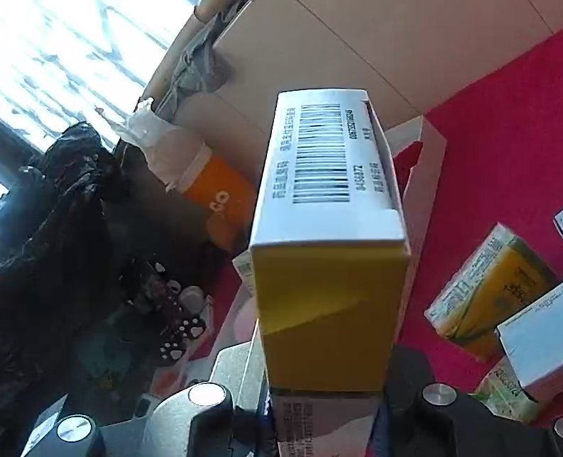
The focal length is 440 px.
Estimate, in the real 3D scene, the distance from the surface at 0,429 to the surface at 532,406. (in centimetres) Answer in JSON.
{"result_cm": 66.1}
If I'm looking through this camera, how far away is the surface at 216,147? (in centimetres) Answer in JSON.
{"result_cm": 67.8}
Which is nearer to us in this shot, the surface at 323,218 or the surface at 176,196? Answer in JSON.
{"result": "surface at 323,218"}
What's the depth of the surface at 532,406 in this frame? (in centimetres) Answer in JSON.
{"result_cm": 19.5}
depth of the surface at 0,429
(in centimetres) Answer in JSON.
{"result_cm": 49.7}
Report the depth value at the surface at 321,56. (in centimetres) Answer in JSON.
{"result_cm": 49.6}
